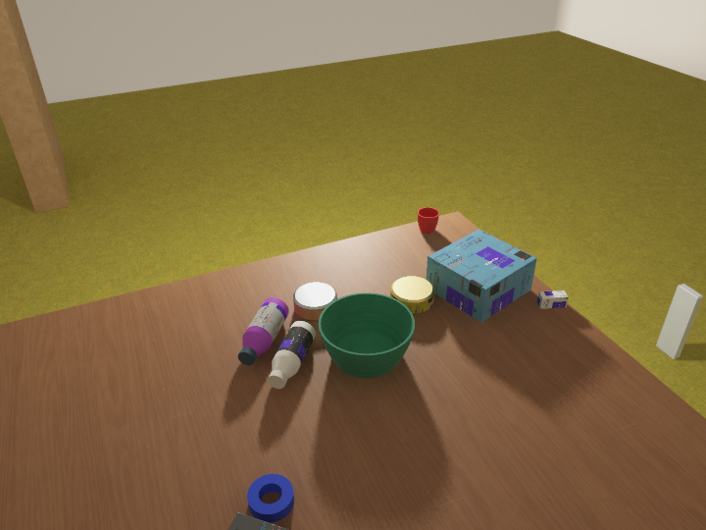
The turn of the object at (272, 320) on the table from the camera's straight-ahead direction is 16 deg.
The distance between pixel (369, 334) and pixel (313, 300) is 12 centimeters.
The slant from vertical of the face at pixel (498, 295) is 0 deg.
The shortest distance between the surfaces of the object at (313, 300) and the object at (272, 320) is 2 centimeters.
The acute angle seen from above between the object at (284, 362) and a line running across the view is 74 deg.
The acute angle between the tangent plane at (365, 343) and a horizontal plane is 0 deg.
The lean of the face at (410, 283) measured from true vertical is 90 deg.
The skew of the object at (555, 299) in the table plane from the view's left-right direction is 3 deg.
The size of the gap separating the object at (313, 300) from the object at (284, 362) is 5 centimeters.
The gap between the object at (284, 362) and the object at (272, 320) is 2 centimeters.
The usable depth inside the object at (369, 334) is 7 centimeters.
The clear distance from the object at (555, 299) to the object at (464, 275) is 3 centimeters.
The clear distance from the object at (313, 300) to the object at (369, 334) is 5 centimeters.
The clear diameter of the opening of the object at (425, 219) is 5 centimeters.
